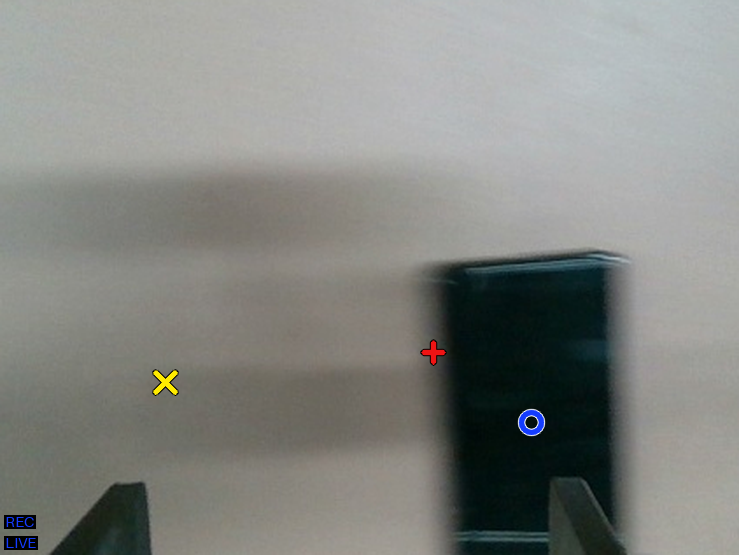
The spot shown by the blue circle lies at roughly twenty-eight centimetres from the camera.
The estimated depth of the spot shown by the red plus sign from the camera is twenty-seven centimetres.
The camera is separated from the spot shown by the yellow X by twenty-seven centimetres.
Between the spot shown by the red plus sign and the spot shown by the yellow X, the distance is eleven centimetres.
